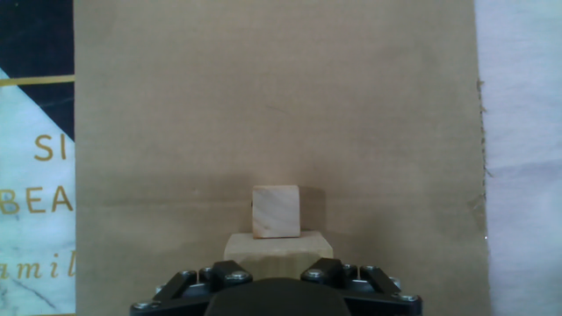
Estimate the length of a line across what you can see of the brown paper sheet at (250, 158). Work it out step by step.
True size ≈ 28.8 cm
Opposite edges: (76, 158), (483, 158)
Apparent size = 483 − 76 = 407 px
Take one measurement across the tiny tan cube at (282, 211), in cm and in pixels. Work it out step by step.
True size ≈ 2.5 cm
Opposite edges: (252, 211), (299, 211)
Apparent size = 299 − 252 = 47 px
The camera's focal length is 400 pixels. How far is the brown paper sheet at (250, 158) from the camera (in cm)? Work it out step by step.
Depth = focal length × true size / apparent size = 400 × 28.8 / 407 = 28.3 cm
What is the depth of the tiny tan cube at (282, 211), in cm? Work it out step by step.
Depth = focal length × true size / apparent size = 400 × 2.5 / 47 = 21.3 cm
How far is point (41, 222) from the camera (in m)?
0.278
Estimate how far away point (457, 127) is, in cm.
28.6
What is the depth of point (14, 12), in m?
0.281
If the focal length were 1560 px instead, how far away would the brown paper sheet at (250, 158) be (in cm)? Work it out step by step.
Depth = focal length × true size / apparent size = 1560 × 28.8 / 407 = 110.4 cm
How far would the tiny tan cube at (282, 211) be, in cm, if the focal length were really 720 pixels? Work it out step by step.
Depth = focal length × true size / apparent size = 720 × 2.5 / 47 = 38.3 cm
